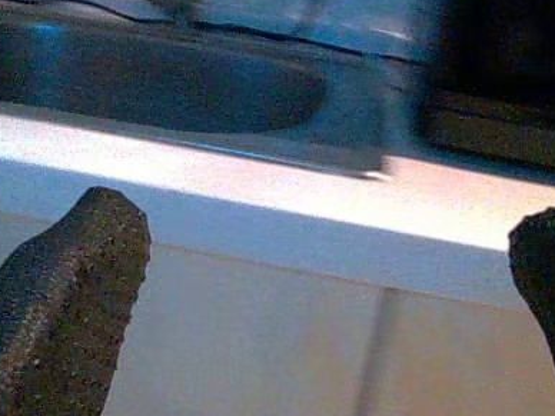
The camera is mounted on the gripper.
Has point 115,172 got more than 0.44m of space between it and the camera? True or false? false
